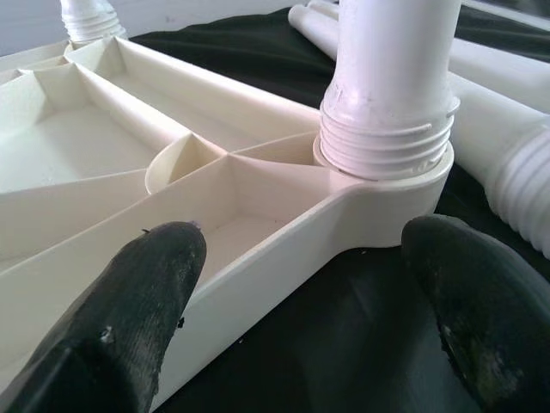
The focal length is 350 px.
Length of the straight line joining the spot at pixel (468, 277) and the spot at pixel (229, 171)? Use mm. They're about 122 mm apart.
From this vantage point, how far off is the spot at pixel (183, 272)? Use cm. It's roughly 8.1 cm from the lens.
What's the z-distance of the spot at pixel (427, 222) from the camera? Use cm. Around 9.2 cm.
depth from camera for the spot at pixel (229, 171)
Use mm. 171 mm, roughly.
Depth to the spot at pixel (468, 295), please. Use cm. I'd say 6.9 cm.
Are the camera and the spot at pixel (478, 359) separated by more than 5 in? no
